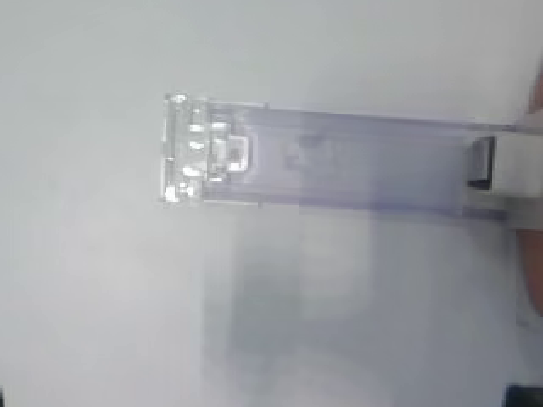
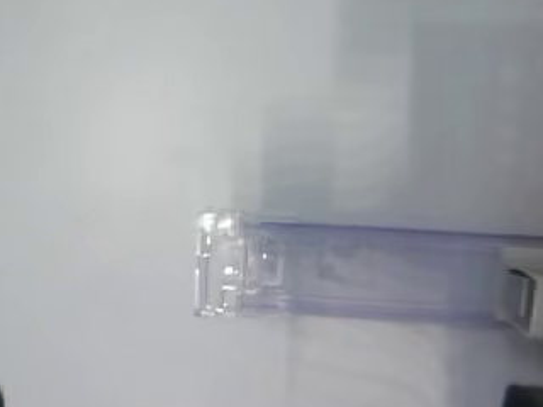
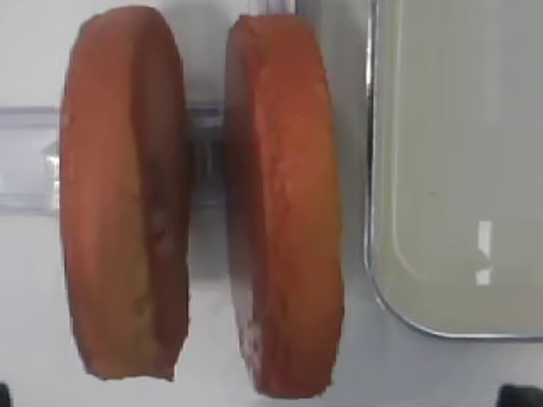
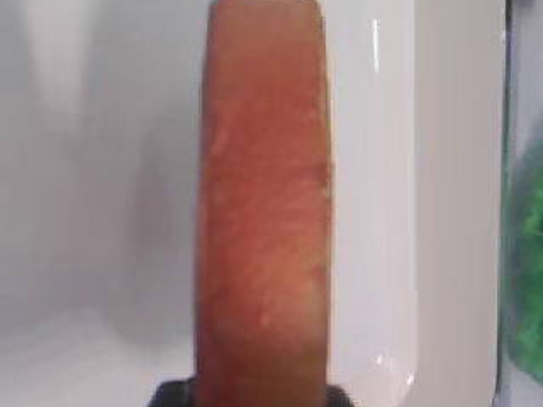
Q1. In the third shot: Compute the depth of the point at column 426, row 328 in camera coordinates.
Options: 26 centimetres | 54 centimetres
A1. 26 centimetres

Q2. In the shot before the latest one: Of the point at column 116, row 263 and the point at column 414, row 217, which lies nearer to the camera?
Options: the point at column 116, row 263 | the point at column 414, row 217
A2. the point at column 116, row 263

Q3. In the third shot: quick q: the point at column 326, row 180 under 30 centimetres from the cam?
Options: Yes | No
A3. Yes

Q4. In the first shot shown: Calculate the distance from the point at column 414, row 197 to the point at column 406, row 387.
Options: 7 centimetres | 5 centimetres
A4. 7 centimetres

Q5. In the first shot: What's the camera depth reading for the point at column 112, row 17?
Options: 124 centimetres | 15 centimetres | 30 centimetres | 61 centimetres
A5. 30 centimetres

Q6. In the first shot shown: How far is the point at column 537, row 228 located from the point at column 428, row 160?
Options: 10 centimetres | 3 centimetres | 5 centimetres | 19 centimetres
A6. 5 centimetres

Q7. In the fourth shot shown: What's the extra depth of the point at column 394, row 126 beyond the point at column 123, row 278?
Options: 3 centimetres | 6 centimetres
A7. 3 centimetres

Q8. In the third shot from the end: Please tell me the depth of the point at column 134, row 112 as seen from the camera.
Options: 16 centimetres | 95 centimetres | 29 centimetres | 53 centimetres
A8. 29 centimetres

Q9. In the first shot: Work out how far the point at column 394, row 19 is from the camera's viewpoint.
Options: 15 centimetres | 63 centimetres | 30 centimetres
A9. 30 centimetres

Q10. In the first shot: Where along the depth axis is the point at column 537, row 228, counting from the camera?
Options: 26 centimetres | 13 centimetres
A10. 26 centimetres

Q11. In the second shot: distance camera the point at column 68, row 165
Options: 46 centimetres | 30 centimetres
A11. 30 centimetres

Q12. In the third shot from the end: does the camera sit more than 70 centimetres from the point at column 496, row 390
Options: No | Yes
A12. No

